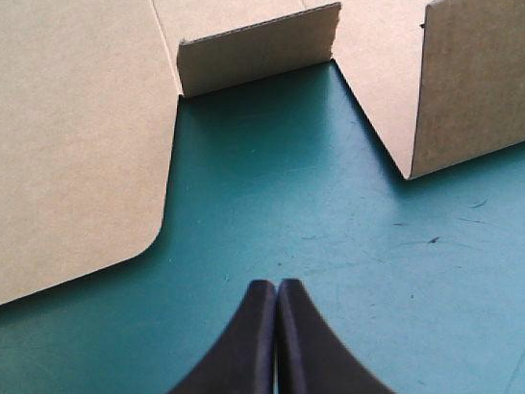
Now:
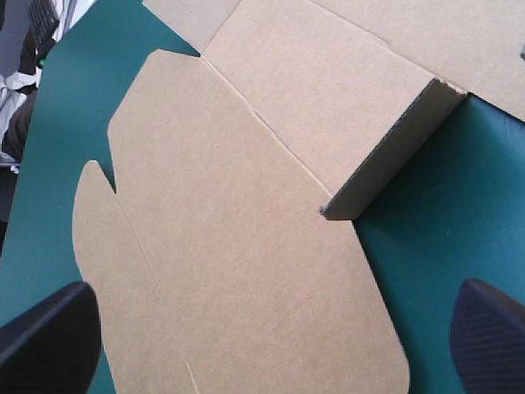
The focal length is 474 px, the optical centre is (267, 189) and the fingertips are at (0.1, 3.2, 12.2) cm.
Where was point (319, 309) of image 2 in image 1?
[98, 154]
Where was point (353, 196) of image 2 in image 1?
[199, 64]
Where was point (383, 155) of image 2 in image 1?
[249, 43]
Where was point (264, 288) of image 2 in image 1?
[47, 110]
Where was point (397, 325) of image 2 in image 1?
[167, 199]
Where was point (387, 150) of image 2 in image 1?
[255, 40]
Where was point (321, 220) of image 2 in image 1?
[149, 82]
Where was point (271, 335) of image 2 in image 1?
[27, 154]
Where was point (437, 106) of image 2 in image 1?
[315, 40]
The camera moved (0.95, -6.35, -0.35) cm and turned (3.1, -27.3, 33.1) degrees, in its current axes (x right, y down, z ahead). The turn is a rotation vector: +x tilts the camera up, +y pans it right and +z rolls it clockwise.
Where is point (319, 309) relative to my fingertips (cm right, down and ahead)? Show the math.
Match in image 1: (98, 154)
Lens distortion: small
Corrected for the turn = (98, 154) rotated by (-3.1, 27.3, -33.1) degrees = (334, 210)
Parallax in y = 210 - 309 = -99 px
Pixels from centre = 210 - 189 = 21 px
Depth = (focal length * move down - pixels from centre * move ahead) / parallax = (474 * (-6.35) - 21 * (-0.35)) / (-99) = (-3009.9 - (-7.35)) / (-99) = -3002.55 / (-99) = 30.3 cm
Right of the camera = (x - centre x) * depth / focal length = (319 - 267) * 30.3 / 474 = 3.3 cm
Down from the camera = (y - centre y) * depth / focal length = (309 - 189) * 30.3 / 474 = 7.7 cm
Offset = (right, down, depth) - fingertips = (3.3, 7.7, 30.3) - (0.1, 3.2, 12.2) = (3.2, 4.5, 18.1) cm
Would the fingertips close on that exact spot? no
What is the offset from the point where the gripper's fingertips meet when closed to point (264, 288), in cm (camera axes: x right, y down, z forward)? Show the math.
Match in image 1: (47, 110)
Lens distortion: small
Corrected for the turn = (47, 110) rotated by (-3.1, 27.3, -33.1) degrees = (277, 201)
Parallax in y = 201 - 288 = -87 px
Pixels from centre = 201 - 189 = 12 px
Depth = (focal length * move down - pixels from centre * move ahead) / parallax = (474 * (-6.35) - 12 * (-0.35)) / (-87) = (-3009.9 - (-4.2)) / (-87) = -3005.7 / (-87) = 34.5 cm
Right of the camera = (x - centre x) * depth / focal length = (264 - 267) * 34.5 / 474 = -0.2 cm
Down from the camera = (y - centre y) * depth / focal length = (288 - 189) * 34.5 / 474 = 7.2 cm
Offset = (right, down, depth) - fingertips = (-0.2, 7.2, 34.5) - (0.1, 3.2, 12.2) = (-0.3, 4.0, 22.3) cm
Would the fingertips close on that exact spot? no
